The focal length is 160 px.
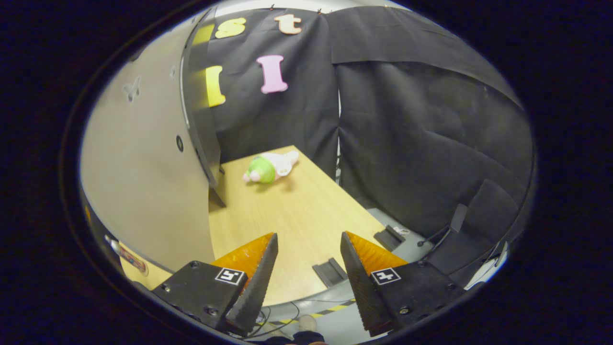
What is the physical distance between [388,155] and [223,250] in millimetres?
992

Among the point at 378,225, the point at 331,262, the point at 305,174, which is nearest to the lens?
the point at 331,262

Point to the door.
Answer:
(143,191)

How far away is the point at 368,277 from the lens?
0.222ft

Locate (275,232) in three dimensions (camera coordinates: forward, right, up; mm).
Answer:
(383, -87, -170)

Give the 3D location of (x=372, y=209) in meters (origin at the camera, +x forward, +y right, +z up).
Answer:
(1.234, 0.566, -0.325)

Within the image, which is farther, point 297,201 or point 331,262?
point 297,201

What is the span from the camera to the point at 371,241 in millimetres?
335

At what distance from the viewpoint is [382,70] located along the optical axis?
586 mm

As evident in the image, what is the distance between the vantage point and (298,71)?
0.73 meters

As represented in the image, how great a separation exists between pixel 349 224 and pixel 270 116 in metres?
0.79

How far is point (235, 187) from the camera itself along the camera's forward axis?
1.812ft

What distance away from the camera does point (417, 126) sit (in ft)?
2.08

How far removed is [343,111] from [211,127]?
82.5 centimetres

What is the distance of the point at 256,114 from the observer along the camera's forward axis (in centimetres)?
79.3

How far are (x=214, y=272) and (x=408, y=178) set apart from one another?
1.03m

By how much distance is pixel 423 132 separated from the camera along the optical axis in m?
0.62

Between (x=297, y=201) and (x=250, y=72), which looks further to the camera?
(x=250, y=72)
